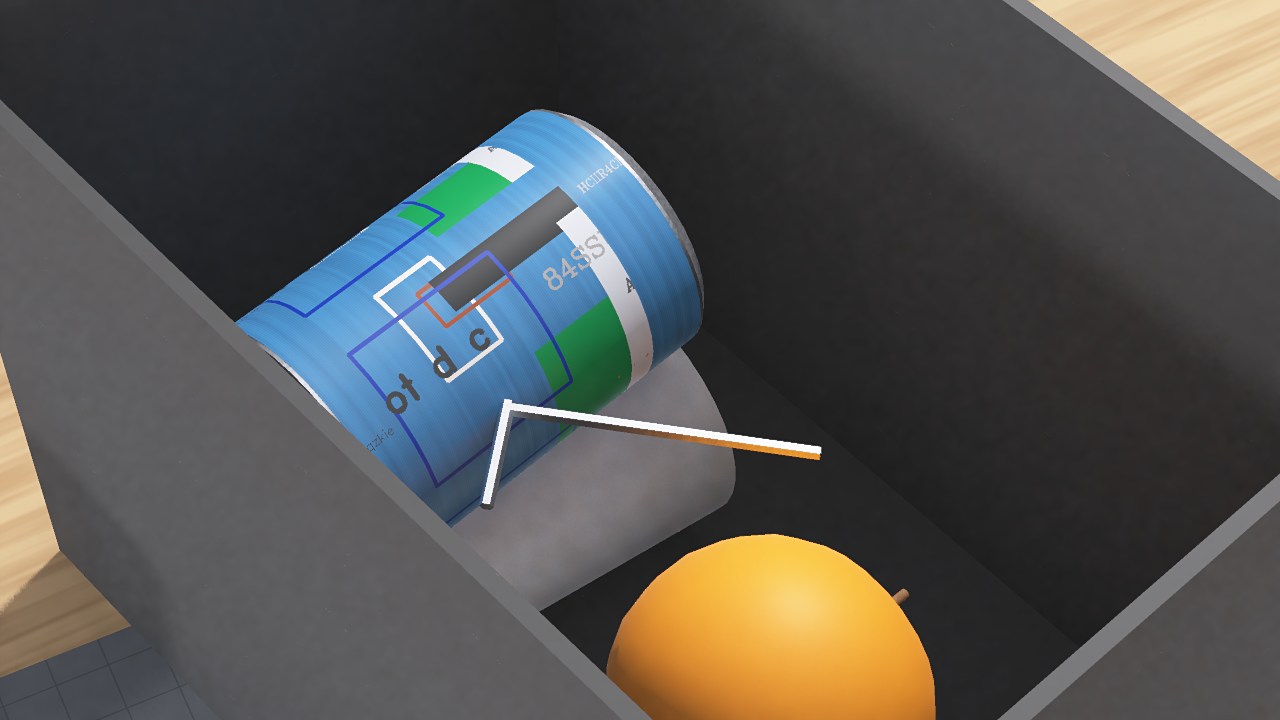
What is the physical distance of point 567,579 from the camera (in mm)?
754

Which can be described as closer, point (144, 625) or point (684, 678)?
point (684, 678)

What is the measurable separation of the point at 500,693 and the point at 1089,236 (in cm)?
19.6

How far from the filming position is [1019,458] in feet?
2.483

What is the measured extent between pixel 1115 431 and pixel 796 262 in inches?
4.74

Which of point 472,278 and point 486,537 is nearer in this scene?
point 472,278

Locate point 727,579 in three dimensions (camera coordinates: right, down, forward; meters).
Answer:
(0.020, 0.050, 0.630)

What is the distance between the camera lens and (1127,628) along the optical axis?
0.541 meters

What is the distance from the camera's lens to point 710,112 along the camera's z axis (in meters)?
0.780

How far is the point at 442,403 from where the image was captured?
0.665m

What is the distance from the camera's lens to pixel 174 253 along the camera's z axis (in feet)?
2.480

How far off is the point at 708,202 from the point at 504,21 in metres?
0.080

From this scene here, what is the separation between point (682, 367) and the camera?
75.3 cm

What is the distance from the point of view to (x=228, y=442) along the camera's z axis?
0.623m

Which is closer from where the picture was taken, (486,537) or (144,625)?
(486,537)

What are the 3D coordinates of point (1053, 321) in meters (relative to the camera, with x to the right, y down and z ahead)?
(0.106, -0.010, 0.705)

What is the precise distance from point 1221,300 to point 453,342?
0.184m
